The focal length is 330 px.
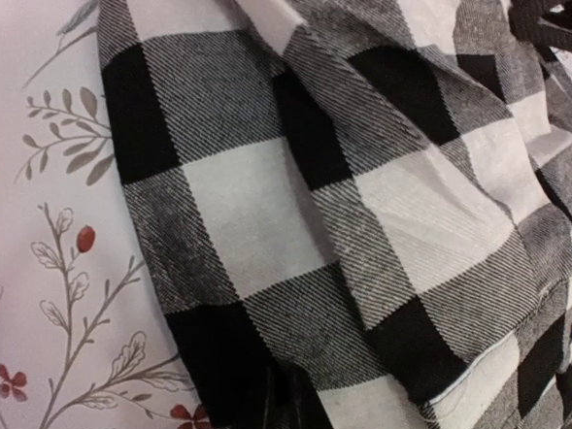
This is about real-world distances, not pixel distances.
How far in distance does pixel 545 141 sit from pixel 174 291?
0.163 metres

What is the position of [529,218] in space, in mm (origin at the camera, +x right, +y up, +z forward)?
(85, -2, 94)

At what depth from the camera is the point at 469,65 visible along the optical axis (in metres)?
0.102

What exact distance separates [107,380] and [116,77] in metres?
0.093

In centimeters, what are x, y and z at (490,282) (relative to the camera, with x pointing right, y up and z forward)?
(5.8, -1.9, 8.0)

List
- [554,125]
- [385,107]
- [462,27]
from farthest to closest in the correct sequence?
[554,125] → [462,27] → [385,107]

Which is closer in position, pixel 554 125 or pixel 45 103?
pixel 45 103

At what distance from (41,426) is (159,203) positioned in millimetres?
87

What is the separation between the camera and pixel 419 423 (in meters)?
0.084

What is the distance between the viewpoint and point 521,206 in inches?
3.70

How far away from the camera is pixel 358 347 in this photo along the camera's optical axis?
0.087m

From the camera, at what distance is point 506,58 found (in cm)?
11.1

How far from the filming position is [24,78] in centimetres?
8.1

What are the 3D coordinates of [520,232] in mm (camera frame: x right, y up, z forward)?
(76, -6, 90)

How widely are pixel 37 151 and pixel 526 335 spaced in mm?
168

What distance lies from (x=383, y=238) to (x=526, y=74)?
117 millimetres

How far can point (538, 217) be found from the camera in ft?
0.312

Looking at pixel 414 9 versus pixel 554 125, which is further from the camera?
pixel 554 125

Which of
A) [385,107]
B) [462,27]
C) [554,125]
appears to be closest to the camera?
[385,107]

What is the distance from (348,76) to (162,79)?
5.2 centimetres

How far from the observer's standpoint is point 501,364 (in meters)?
0.081

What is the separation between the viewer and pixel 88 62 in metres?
0.088

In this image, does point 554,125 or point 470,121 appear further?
point 554,125
